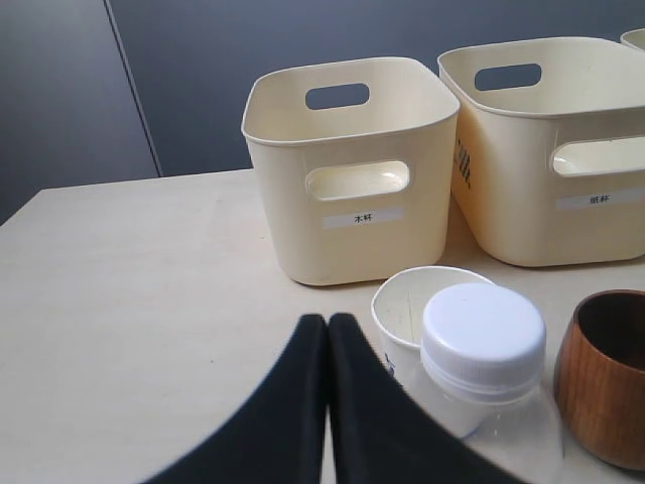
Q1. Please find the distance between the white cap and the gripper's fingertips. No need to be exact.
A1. About 125 mm

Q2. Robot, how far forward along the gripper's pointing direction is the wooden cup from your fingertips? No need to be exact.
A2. About 118 mm

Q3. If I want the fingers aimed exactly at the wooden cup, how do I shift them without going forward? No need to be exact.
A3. Right 149 mm; down 96 mm

